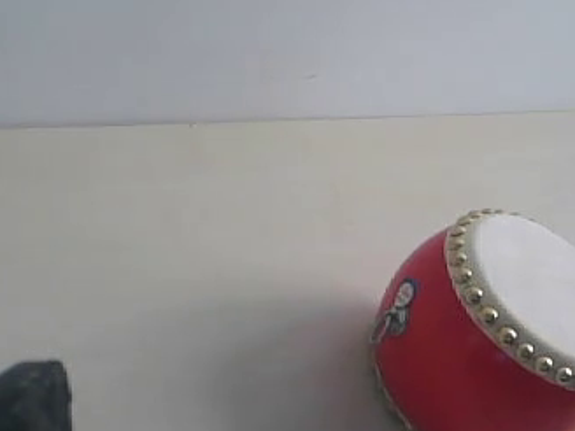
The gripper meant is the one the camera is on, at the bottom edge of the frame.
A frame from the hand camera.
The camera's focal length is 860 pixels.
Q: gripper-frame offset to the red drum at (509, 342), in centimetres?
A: 7.6 to the right; 14.9 down; 28.1 forward
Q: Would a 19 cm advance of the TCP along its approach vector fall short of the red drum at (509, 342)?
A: yes
